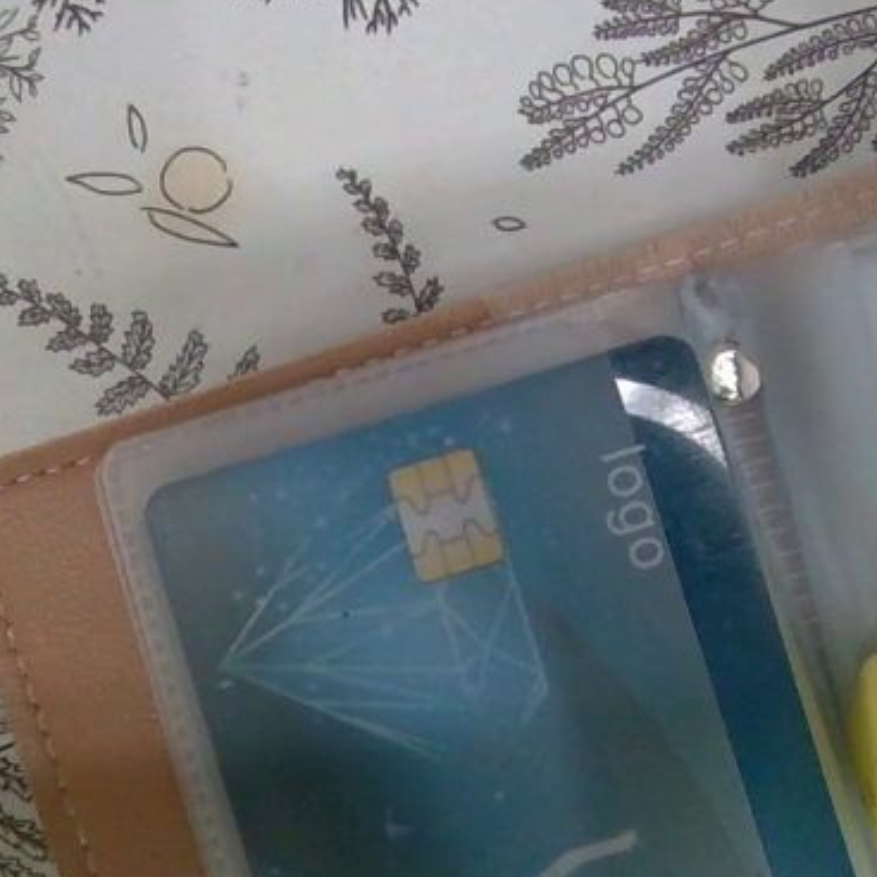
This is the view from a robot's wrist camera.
(1) how far is the card holder seen at x=60, y=532 away from the gripper tips
Roughly is fine.
Solution: 0.04 m
(2) Is the bluish card seen at x=494, y=680 left or right of the robot hand?
Solution: right
(3) Find the distance between the bluish card seen at x=494, y=680 and the camera. Roughly is fine.
Solution: 0.09 m
